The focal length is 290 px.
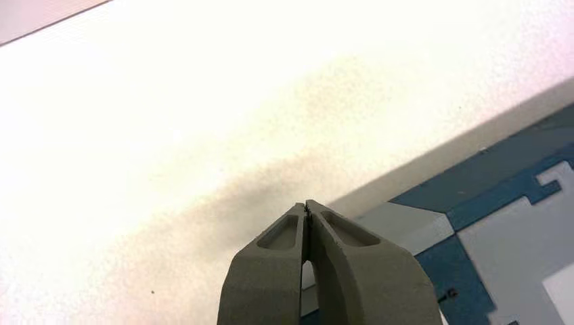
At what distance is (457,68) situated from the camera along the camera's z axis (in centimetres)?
22.4

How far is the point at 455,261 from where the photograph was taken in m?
0.134

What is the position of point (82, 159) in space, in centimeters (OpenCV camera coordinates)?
(-15.0, -0.3, 21.4)

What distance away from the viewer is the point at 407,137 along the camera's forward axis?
219 millimetres

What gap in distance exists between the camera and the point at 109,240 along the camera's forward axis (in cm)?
21.0

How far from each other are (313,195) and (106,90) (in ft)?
0.569

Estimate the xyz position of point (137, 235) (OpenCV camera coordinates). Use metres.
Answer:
(-0.107, 0.052, 0.211)

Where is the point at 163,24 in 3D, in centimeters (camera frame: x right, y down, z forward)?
(-9.4, -10.7, 22.3)

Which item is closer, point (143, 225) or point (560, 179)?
point (560, 179)

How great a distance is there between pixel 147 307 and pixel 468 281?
7.96 inches

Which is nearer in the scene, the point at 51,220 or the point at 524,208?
the point at 524,208

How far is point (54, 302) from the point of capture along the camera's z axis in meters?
0.207

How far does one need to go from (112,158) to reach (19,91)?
0.287 ft

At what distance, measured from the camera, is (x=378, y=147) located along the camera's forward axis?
0.218 metres

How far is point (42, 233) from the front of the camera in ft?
0.689

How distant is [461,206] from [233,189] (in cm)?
14.3

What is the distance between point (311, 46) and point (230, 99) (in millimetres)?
73

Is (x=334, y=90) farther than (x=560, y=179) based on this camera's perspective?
Yes

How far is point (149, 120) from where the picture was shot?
217mm

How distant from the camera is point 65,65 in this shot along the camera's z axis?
21.9 centimetres

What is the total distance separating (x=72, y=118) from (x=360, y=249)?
231mm
